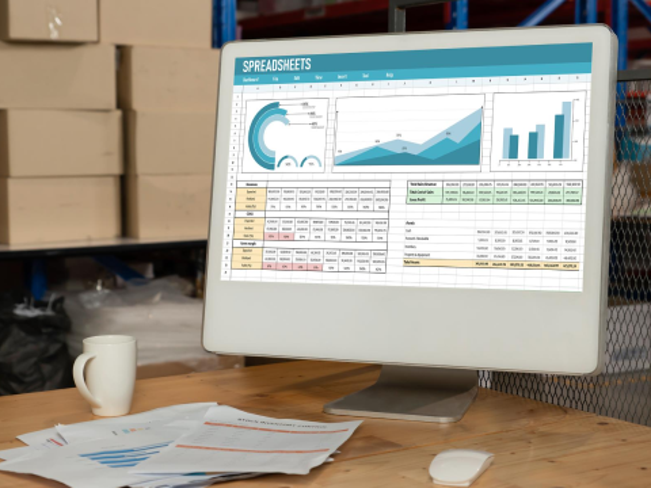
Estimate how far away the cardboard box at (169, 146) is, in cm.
267.0
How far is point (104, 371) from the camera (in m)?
1.015
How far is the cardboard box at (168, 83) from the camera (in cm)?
267.0
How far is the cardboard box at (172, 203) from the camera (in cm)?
271.1
